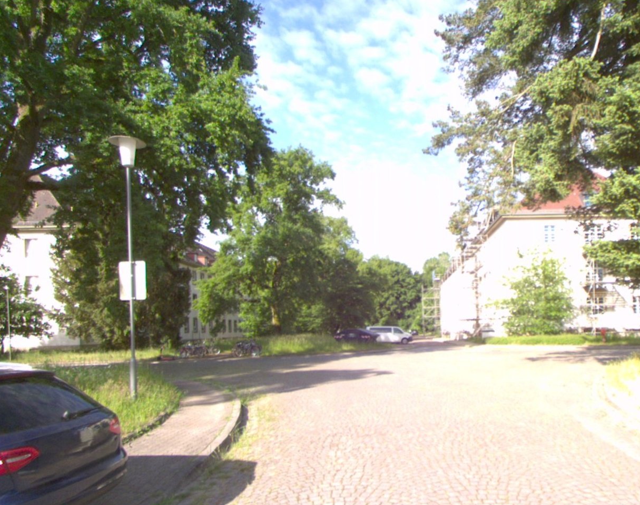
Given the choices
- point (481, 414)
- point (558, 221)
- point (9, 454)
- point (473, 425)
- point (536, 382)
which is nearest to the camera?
point (9, 454)

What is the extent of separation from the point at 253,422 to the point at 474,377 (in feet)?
26.0

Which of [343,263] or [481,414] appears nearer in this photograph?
[481,414]

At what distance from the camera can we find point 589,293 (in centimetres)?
4144

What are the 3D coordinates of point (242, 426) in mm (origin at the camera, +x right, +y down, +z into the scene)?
(-1430, 3353, 9265)

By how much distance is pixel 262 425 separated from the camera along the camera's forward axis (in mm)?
9122

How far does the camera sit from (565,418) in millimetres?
7615

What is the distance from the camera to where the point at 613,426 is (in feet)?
22.8

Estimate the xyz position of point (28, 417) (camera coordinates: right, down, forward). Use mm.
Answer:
(-2168, 1293, 4011)

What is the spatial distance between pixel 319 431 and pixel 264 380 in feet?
32.8

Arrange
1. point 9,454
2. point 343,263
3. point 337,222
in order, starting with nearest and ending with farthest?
point 9,454 → point 343,263 → point 337,222

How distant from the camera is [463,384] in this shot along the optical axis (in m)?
12.8

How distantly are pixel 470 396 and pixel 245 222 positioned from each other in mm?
47871

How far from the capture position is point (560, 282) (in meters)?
35.8

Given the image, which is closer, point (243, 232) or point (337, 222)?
point (243, 232)

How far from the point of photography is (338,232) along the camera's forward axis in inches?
3086

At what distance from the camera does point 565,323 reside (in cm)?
4146

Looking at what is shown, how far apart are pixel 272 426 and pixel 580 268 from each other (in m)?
42.0

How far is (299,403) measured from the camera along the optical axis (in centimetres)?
1133

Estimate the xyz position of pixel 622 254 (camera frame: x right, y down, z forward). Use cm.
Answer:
(719, -2, 1037)

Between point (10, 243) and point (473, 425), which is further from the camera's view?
point (10, 243)

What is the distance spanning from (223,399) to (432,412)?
19.7 feet

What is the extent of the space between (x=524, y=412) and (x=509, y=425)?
1.26 m
